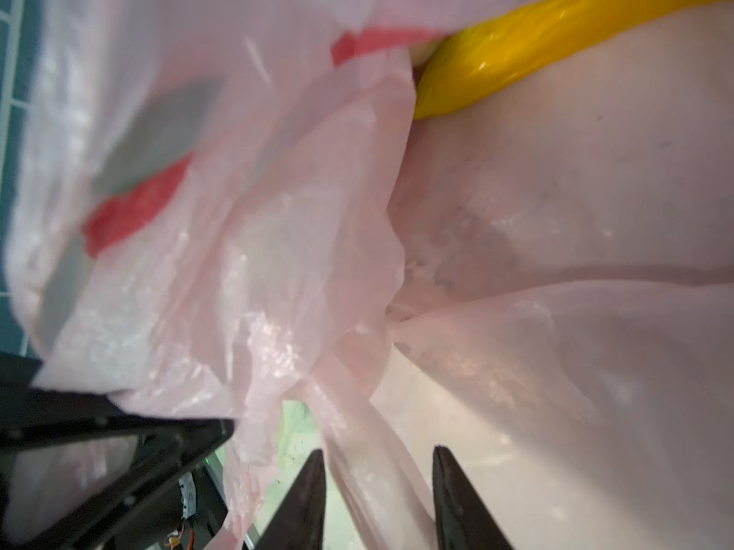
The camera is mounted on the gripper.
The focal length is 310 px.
Input: Roughly how far is the spot at pixel <464, 470> from the banana seen at <500, 63> in the actual scene (centimeters)? Answer in a sentence.
Output: I'd say 17.8 cm.
Input: Which one is more distant from the lens: the spot at pixel <511, 489> or the spot at pixel <630, 267>? Tell me briefly.
Output: Looks like the spot at pixel <511, 489>.
Input: Distance of the banana seen at <500, 63> from the lens (centimeters)? Answer in a sentence.
Output: Its depth is about 13.0 cm.
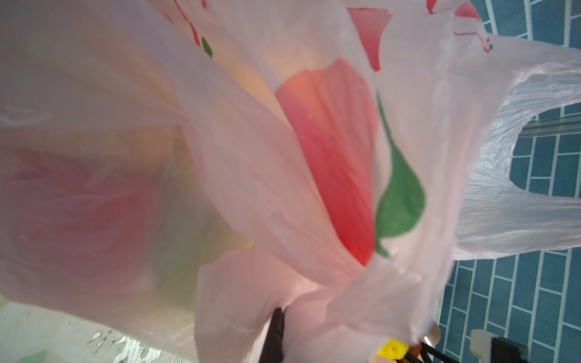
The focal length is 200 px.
Input: Roughly how far is the spot at pixel <479, 262> from the spot at pixel <468, 271> in the actual scene (centimeters)? Answer in a sentence.
Output: I'd say 4.2 cm.
Input: Which one is more distant from the lens: the spot at pixel <468, 271> or the spot at pixel <180, 286>? Tell me briefly.
Output: Looks like the spot at pixel <468, 271>.
Input: Distance of the spot at pixel <112, 335> from the lens (centimeters)? Answer in a sentence.
Output: Its depth is about 15.9 cm.
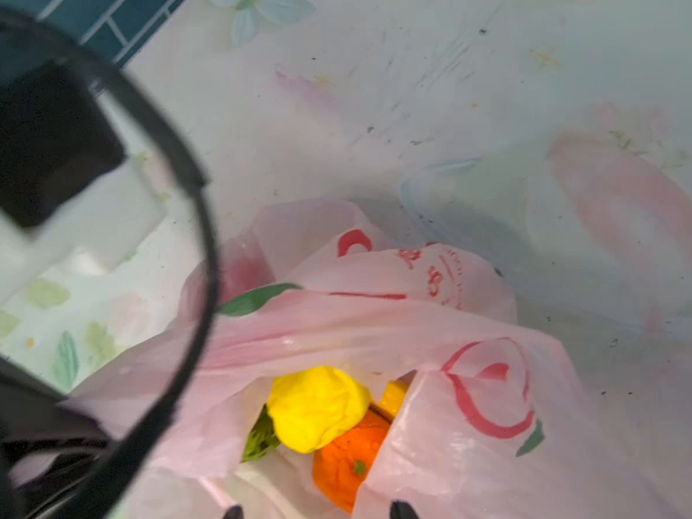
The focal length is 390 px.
Input: Roughly how far is the spot at pixel <691, 78> from the spot at pixel <43, 125> in the actual scene (centimeters)? Answer in a sentence.
Output: I'd say 47.5 cm.
Input: Distance of the spot at pixel <284, 113> from the lens (centimeters)? Answer in a sentence.
Output: Its depth is about 38.6 cm.
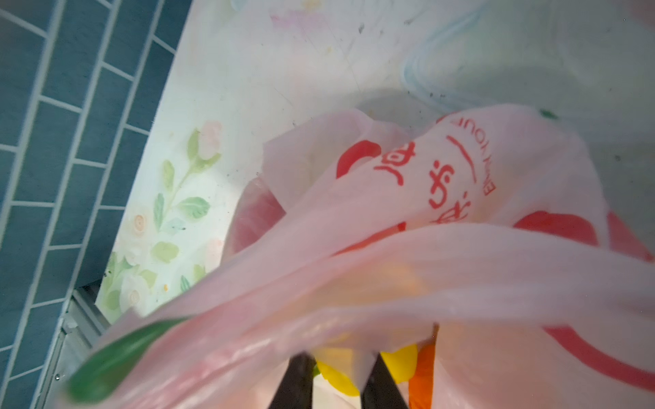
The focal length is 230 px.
Input: Roughly how far is the spot at pixel <542, 44> from the spot at pixel <252, 170> in the actual scene (centimeters)? Answer in a sentence.
Output: I'd say 26.3 cm.
Input: Distance of the spot at pixel <252, 170> from the lens (centimeters)? Answer in a sentence.
Output: Its depth is about 25.3 cm.
